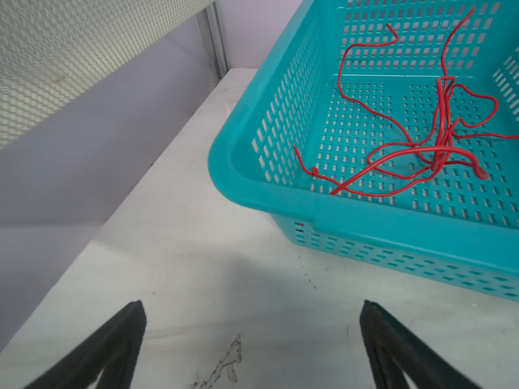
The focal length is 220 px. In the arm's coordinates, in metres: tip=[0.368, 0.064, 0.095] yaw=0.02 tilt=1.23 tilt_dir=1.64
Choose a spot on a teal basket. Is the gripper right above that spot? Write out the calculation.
Teal basket: at (470, 232)
Going straight down, the gripper lands at: (268, 352)
Gap right in the image ≈ 0.079 m
Gap up in the image ≈ 0.012 m
Image right, in the arm's axes = (cos(yaw), sin(yaw)) = (cos(0.02), sin(0.02)) = (1.000, 0.020)
Image up, in the arm's axes = (-sin(yaw), cos(yaw)) = (-0.020, 1.000)
Move = gap right × image right + gap up × image up = 0.079 × (1.000, 0.020) + 0.012 × (-0.020, 1.000) = (0.079, 0.014) m
New position = tip + move = (0.368, 0.064) + (0.079, 0.014) = (0.447, 0.078) m
Length of the move = √(0.079² + 0.014²) = 0.080 m
Lined up (within 0.02 m)? 0.080 ≥ 0.02, so no
